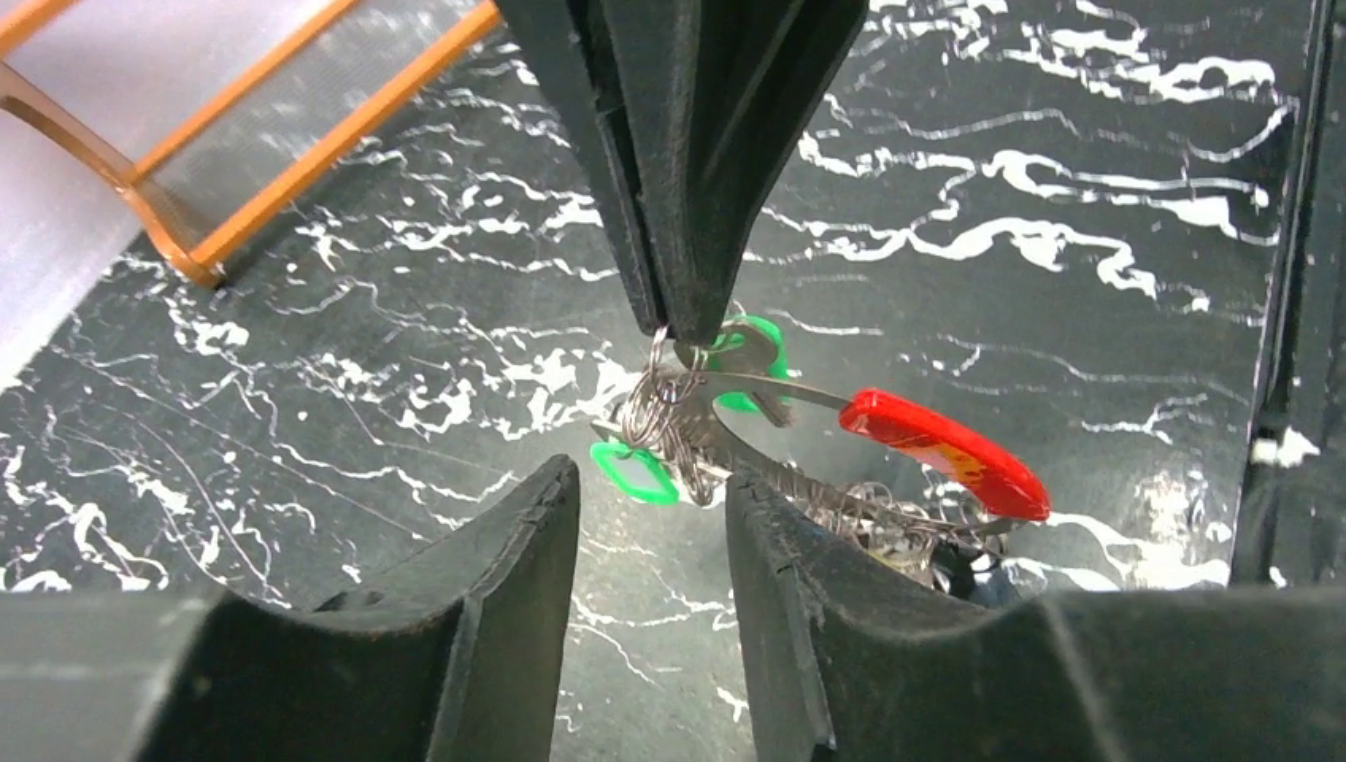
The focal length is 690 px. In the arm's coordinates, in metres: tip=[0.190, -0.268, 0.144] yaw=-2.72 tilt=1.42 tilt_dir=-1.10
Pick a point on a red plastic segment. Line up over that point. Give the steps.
Red plastic segment: pixel (945, 450)
Spot straight below the gripper: (756, 606)
Error right in the image: about 0.063 m
Error up in the image: about 0.007 m
Image right, in the arm's axes = (cos(yaw), sin(yaw)) = (cos(-2.72), sin(-2.72)) = (-0.912, -0.409)
Image up, in the arm's axes = (-sin(yaw), cos(yaw)) = (0.409, -0.912)
Move = error right * image right + error up * image up = 0.063 * (-0.912, -0.409) + 0.007 * (0.409, -0.912) = (-0.055, -0.032) m
Goal = tip + move = (0.190, -0.268) + (-0.055, -0.032) = (0.135, -0.300) m
Length of the move = sqrt((-0.055)^2 + (-0.032)^2) = 0.064 m
Lined up to begin with (within 0.02 m)? 0.064 >= 0.02, so no
